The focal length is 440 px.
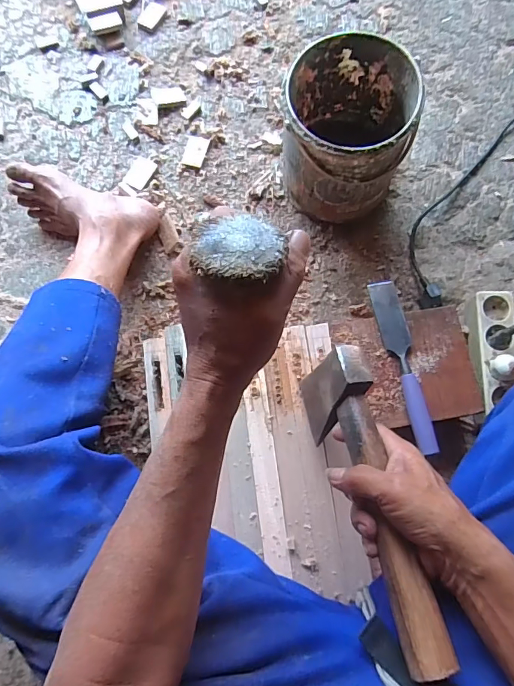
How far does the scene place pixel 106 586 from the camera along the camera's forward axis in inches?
10.71

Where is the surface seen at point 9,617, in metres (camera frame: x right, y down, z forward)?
(-0.193, 0.213, 0.340)

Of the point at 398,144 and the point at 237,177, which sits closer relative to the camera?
the point at 398,144

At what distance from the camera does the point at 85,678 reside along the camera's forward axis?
0.829 ft

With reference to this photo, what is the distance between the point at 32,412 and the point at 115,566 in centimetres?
20.3

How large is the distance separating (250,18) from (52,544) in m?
0.91

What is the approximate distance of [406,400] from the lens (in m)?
0.57

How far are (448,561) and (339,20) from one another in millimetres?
895

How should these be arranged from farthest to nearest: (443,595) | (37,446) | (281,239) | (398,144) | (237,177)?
(237,177) > (398,144) > (37,446) > (443,595) > (281,239)

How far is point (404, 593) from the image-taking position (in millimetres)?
332

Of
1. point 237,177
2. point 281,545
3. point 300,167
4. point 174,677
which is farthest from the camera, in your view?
point 237,177

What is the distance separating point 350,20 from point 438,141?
11.50 inches

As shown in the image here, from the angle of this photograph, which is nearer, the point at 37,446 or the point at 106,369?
the point at 37,446

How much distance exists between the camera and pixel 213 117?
76.7 cm

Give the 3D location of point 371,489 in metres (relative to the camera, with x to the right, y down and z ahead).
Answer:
(0.092, 0.117, 0.350)

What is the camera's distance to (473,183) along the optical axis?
0.72 meters

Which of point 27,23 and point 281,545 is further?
point 27,23

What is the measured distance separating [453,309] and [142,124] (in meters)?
0.60

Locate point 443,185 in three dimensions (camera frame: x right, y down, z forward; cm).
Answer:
(30.8, -26.0, 72.0)

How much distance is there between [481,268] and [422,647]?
0.57 metres

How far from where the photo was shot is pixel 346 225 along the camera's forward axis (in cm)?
71.5

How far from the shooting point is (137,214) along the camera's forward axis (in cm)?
66.6

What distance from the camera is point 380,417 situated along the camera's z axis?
1.915ft
